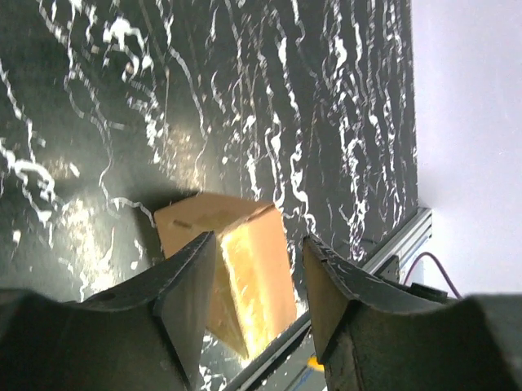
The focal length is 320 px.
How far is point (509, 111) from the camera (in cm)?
61.3
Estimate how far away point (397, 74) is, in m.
0.592
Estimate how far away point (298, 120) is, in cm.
41.1
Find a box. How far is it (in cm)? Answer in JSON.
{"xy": [253, 303], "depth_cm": 24.2}
